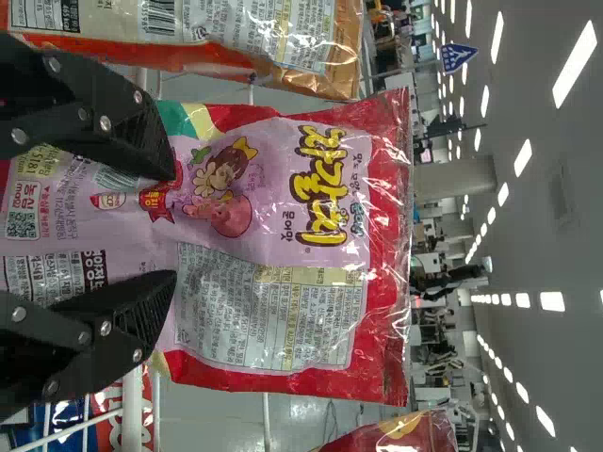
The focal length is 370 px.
The spot at pixel (318, 60) has a depth from the camera of 23 cm.
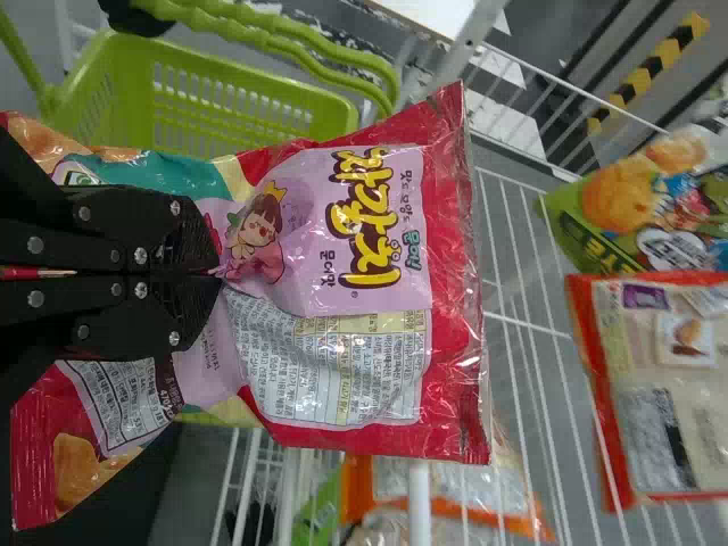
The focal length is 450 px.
The spot at pixel (645, 163) has a depth from the camera of 37 cm.
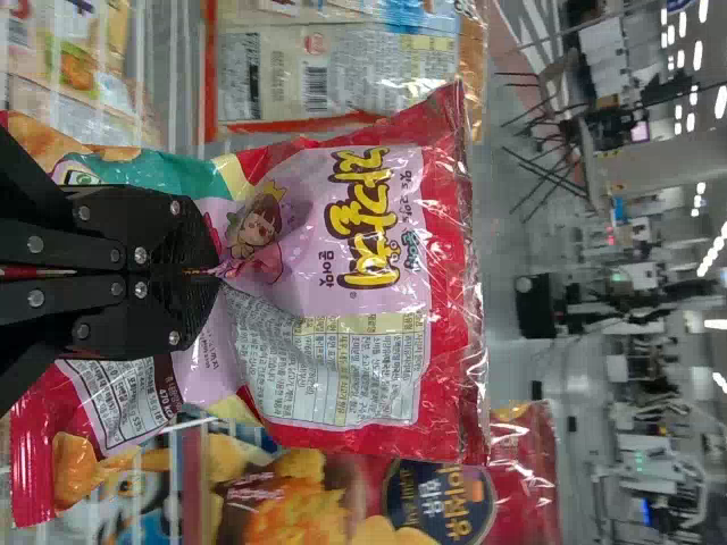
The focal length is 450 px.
The spot at pixel (386, 486) has a depth from the camera of 28 cm.
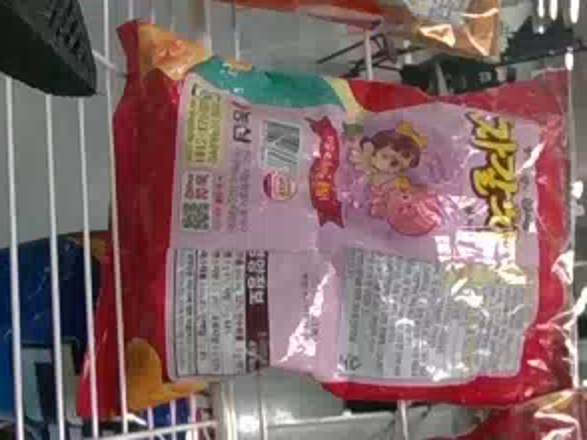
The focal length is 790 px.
The spot at pixel (556, 391) has a depth from the camera of 38 cm.
